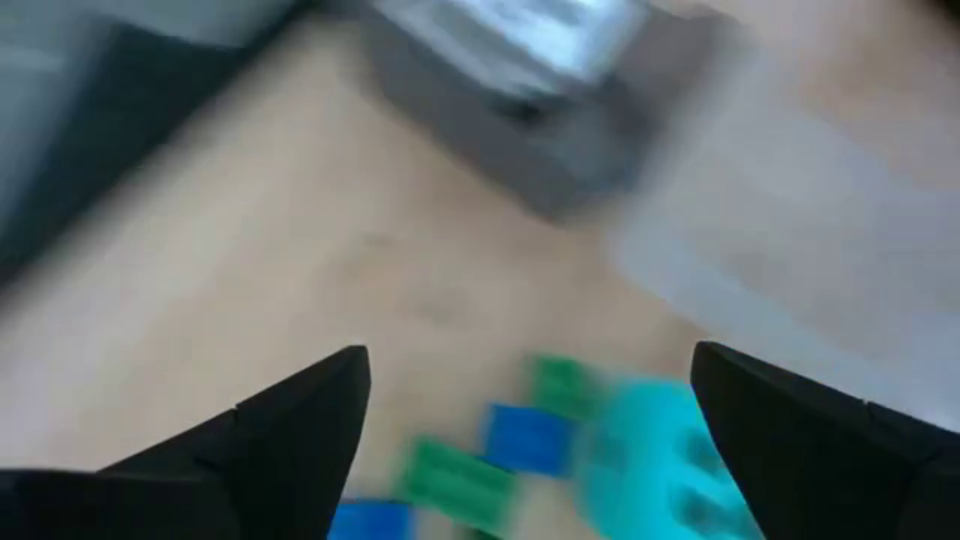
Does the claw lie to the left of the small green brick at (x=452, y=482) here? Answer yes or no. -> No
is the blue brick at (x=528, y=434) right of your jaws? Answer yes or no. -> Yes
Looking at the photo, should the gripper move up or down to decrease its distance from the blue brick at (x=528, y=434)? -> Down
